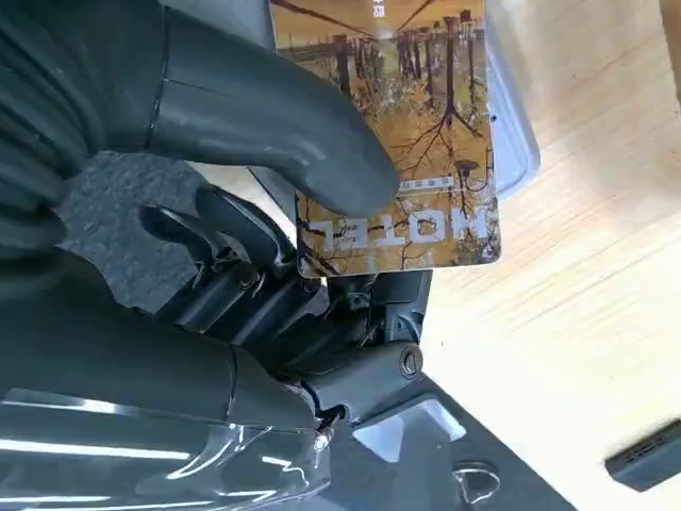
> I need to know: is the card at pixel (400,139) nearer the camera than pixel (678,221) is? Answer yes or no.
Yes
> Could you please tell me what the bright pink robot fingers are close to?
The robot fingers are actually black rather than pink, and they are close to a printed card.
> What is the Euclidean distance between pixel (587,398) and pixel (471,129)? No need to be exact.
About 27 centimeters
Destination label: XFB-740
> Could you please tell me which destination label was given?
The destination label given is XFB-740.
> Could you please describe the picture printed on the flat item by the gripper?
Bare trees in orange-brown tones
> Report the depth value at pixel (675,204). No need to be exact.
About 21 centimeters
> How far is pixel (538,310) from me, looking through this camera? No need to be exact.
About 24 centimeters
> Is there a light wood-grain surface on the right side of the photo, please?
Yes, there is.
